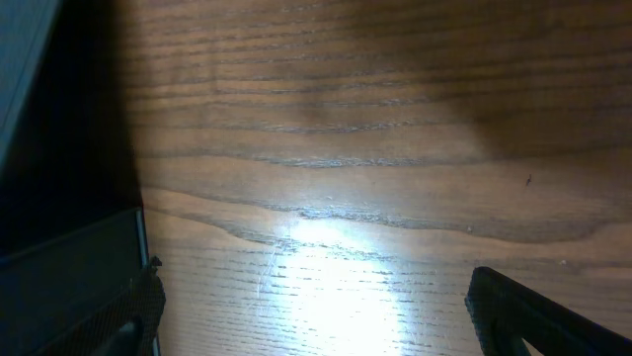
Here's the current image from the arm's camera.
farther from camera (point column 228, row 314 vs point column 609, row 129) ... point column 228, row 314
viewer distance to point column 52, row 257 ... 0.144 meters
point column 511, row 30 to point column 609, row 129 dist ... 0.055 meters
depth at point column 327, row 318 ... 0.176 meters
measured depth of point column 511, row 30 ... 0.126 meters
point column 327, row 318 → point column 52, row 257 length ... 0.137 meters
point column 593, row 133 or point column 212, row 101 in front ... point column 593, row 133
